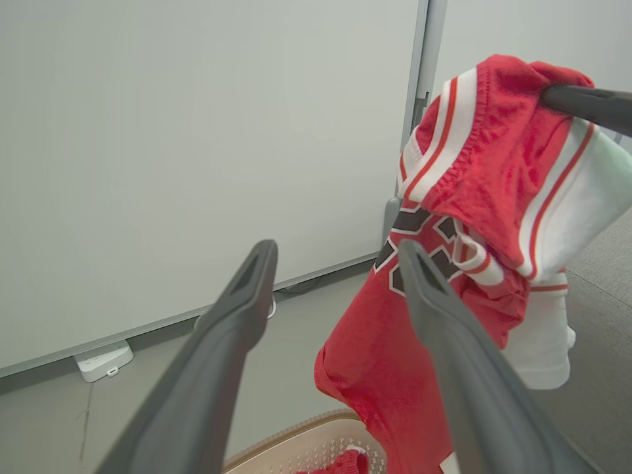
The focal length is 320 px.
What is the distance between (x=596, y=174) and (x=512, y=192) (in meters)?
0.043

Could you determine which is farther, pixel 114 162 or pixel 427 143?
pixel 114 162

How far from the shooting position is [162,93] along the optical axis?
51.7cm

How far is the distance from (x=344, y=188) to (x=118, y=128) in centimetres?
44.5

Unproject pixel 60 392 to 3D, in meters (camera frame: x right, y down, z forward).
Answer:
(-0.495, 0.302, 0.661)

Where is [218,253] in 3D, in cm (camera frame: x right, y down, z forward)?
(-19.9, 3.3, 69.4)

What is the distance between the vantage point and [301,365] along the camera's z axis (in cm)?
69.7

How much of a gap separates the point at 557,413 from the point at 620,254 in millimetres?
239

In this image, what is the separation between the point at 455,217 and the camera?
0.149 meters

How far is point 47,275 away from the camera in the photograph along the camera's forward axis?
57.6cm

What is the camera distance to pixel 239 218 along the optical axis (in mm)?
676

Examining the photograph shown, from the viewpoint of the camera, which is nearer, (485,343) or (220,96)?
(485,343)

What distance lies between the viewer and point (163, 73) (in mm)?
505

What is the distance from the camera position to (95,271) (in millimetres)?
606

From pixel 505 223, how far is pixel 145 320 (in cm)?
72.7

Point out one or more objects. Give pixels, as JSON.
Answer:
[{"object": "black-and-white number", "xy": [414, 229]}]

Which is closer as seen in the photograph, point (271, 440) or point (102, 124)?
point (271, 440)

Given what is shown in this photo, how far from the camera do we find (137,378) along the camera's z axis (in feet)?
2.249
